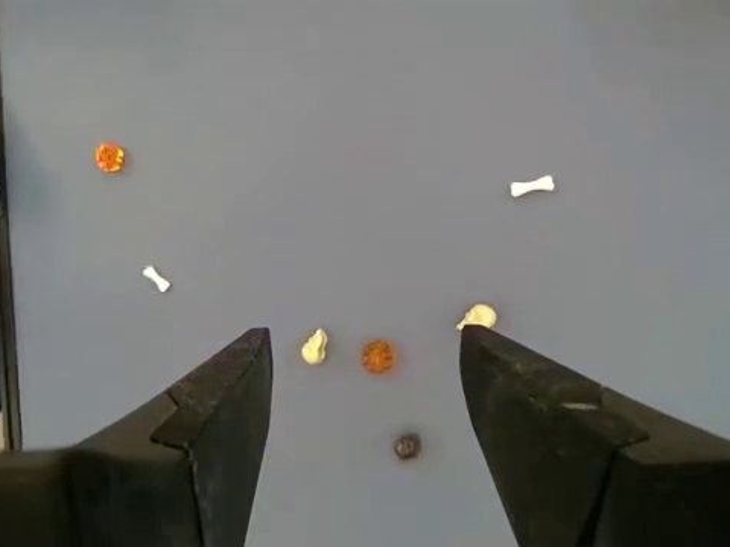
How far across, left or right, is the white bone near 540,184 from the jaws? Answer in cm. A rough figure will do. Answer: 13 cm to the right.
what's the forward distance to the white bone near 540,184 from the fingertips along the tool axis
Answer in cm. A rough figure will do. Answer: Approximately 21 cm.
